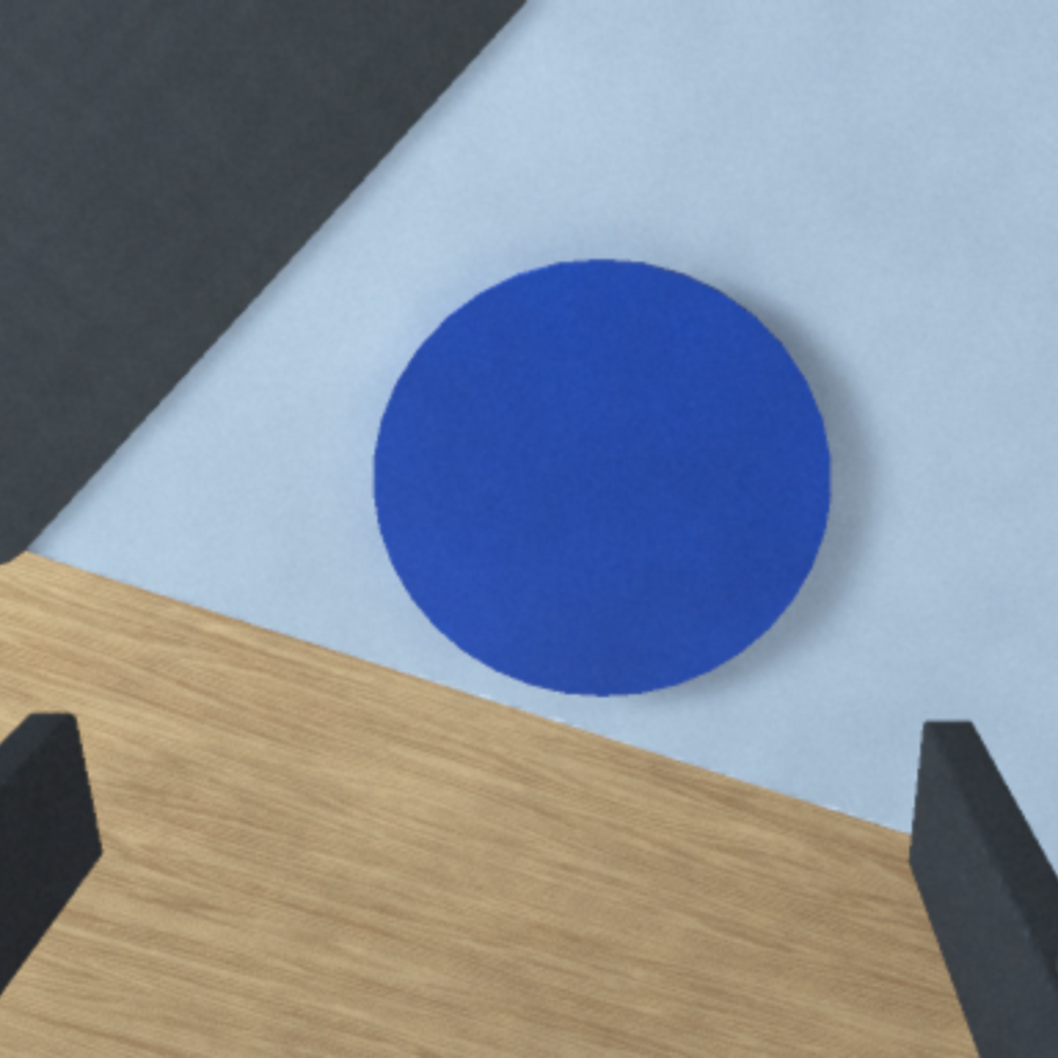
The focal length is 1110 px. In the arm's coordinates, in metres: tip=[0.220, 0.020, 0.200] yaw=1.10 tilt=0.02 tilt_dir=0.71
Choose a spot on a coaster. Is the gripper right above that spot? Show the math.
Coaster: pixel (602, 478)
Where the gripper would land: (552, 484)
Error right in the picture ~ 0.010 m
Error up in the picture ~ 0.001 m
Picture right, in the arm's axes = (cos(yaw), sin(yaw)) = (cos(1.10), sin(1.10)) = (0.454, 0.891)
Picture up, in the arm's axes = (-sin(yaw), cos(yaw)) = (-0.891, 0.454)
Move = error right * picture right + error up * picture up = 0.010 * (0.454, 0.891) + 0.001 * (-0.891, 0.454) = (0.004, 0.009) m
Goal = tip + move = (0.220, 0.020) + (0.004, 0.009) = (0.224, 0.029) m
Distance to move = sqrt(0.004**2 + 0.009**2) = 0.010 m
Lined up (within 0.02 m)? 0.010 < 0.02, so yes
